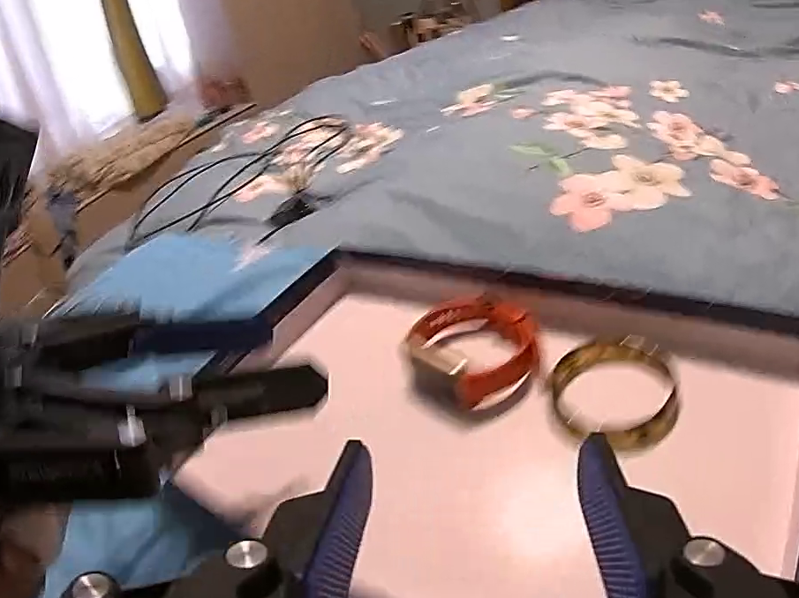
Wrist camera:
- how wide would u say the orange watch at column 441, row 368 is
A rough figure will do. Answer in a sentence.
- A grasp on the orange watch at column 441, row 368 requires a jaw opening of about 7 cm.
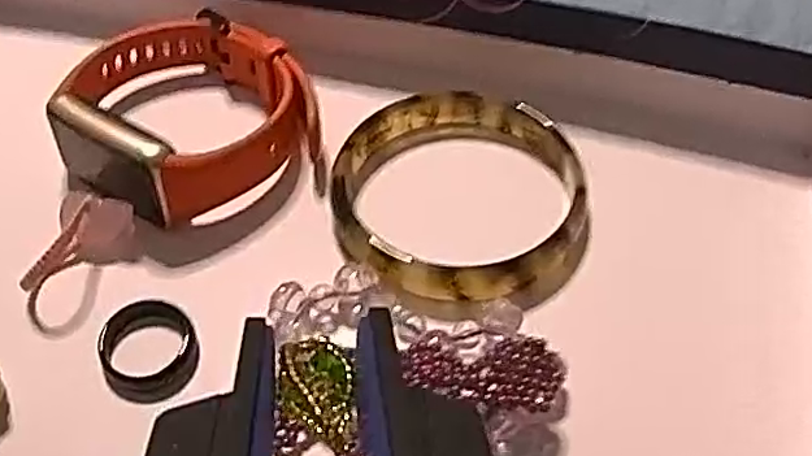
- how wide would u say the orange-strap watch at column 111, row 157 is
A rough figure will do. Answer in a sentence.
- A grasp on the orange-strap watch at column 111, row 157 requires a jaw opening of about 7 cm.
